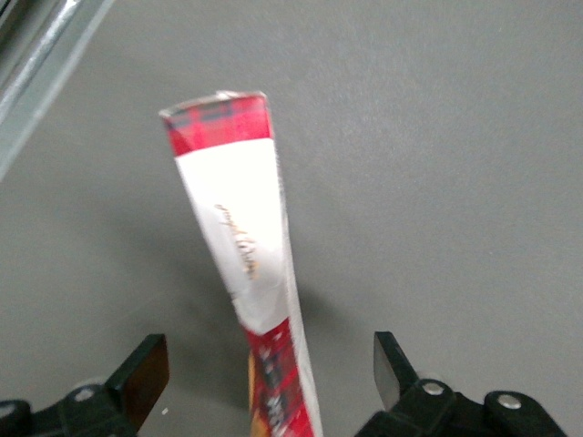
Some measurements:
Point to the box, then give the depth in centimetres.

<239, 254>, 13.8 centimeters

